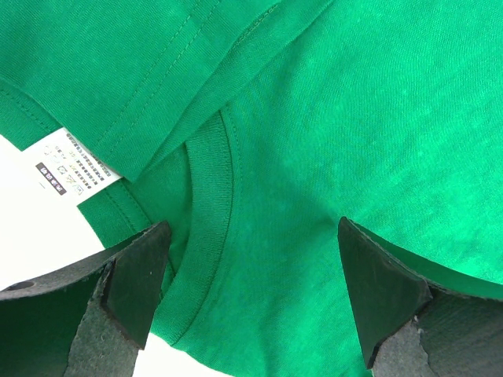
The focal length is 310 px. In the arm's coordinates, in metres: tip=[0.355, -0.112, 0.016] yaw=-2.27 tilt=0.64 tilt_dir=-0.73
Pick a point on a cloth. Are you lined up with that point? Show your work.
Cloth: pixel (255, 122)
Spot straight below the gripper: (252, 227)
Offset right in the picture ≈ 0.002 m
Offset up in the picture ≈ 0.051 m
Picture right, in the arm's axes = (cos(yaw), sin(yaw)) = (cos(-2.27), sin(-2.27)) = (-0.644, -0.765)
Picture up, in the arm's axes = (-sin(yaw), cos(yaw)) = (0.765, -0.644)
Move = offset right × picture right + offset up × picture up = 0.002 × (-0.644, -0.765) + 0.051 × (0.765, -0.644) = (0.038, -0.034) m
Goal = tip + move = (0.355, -0.112) + (0.038, -0.034) = (0.393, -0.146) m
Length of the move = √(0.038² + (-0.034)²) = 0.051 m
Lined up (within 0.02 m)? 0.051 ≥ 0.02, so no
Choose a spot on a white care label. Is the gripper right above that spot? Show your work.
White care label: pixel (68, 170)
Spot straight below the gripper: (252, 227)
Offset right in the picture ≈ -0.083 m
Offset up in the picture ≈ 0.029 m
Picture right, in the arm's axes = (cos(yaw), sin(yaw)) = (cos(-2.27), sin(-2.27)) = (-0.644, -0.765)
Picture up, in the arm's axes = (-sin(yaw), cos(yaw)) = (0.765, -0.644)
Move = offset right × picture right + offset up × picture up = -0.083 × (-0.644, -0.765) + 0.029 × (0.765, -0.644) = (0.076, 0.045) m
Goal = tip + move = (0.355, -0.112) + (0.076, 0.045) = (0.431, -0.067) m
Length of the move = √(0.076² + 0.045²) = 0.088 m
Lined up (within 0.02 m)? 0.088 ≥ 0.02, so no
